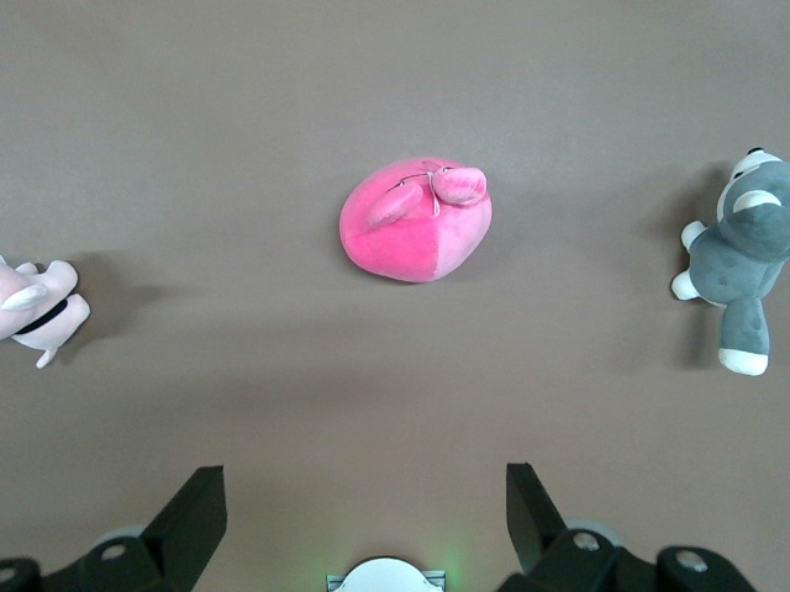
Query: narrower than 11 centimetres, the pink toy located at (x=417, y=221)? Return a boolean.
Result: False
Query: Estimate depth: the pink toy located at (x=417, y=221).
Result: 55.1 centimetres
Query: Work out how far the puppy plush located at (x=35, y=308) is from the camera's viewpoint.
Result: 58.0 centimetres
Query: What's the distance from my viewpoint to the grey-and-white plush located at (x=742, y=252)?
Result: 57.8 centimetres
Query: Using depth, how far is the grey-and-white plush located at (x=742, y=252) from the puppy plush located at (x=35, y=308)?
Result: 86.8 centimetres
